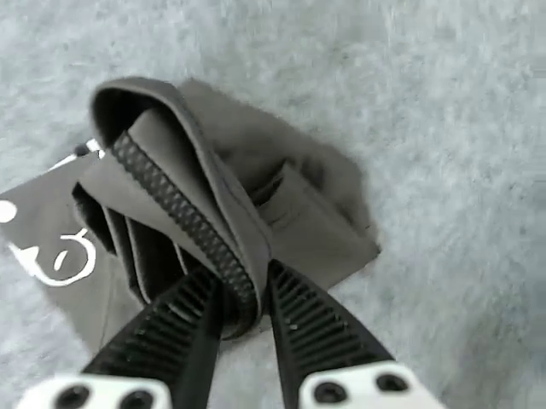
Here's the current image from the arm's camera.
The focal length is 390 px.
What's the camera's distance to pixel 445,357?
around 23.9 cm
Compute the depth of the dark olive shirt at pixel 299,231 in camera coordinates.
around 21.3 cm
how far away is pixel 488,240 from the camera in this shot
around 23.8 cm
